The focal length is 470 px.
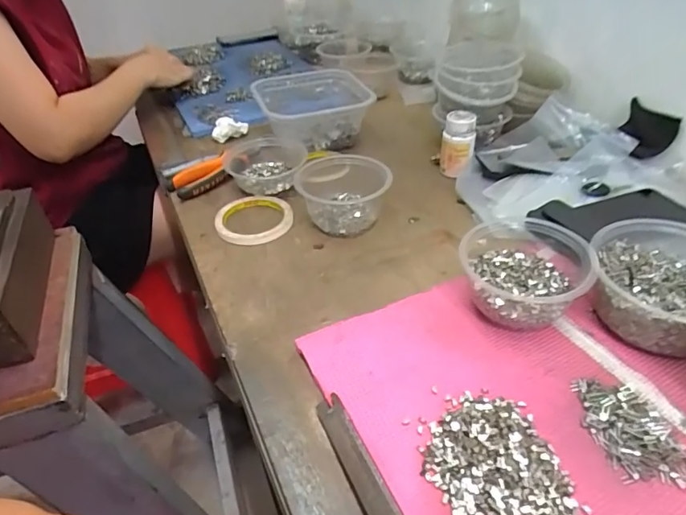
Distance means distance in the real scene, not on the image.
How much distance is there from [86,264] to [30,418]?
10.29 inches

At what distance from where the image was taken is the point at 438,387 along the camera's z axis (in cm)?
38.8

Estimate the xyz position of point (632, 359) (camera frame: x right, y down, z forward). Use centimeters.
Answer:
(25.0, 8.8, 40.8)

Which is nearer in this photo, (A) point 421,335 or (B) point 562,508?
(B) point 562,508

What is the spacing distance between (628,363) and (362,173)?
0.363 meters

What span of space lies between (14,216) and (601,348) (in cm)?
65.2

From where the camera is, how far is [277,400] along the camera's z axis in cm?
40.2

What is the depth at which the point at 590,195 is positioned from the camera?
594mm

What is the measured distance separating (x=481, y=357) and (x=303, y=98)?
60.7 centimetres

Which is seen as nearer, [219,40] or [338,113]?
[338,113]

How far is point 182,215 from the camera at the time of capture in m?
0.617

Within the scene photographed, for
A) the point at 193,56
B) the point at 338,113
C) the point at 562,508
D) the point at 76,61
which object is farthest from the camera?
the point at 193,56

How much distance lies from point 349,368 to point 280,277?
0.149 m

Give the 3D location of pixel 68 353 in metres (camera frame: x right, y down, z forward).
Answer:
(-0.301, 0.105, 0.517)

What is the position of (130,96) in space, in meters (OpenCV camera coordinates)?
(-0.365, -0.275, 0.809)

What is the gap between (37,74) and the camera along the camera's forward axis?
0.694 m

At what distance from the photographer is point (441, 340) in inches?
17.15

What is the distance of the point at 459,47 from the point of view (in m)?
0.701

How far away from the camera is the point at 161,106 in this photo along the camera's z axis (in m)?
0.902

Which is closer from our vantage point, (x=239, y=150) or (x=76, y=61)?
(x=239, y=150)

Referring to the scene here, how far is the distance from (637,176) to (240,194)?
52.6cm

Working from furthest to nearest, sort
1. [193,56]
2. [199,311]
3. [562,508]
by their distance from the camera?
[199,311] > [193,56] > [562,508]

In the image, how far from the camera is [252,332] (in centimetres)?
45.9
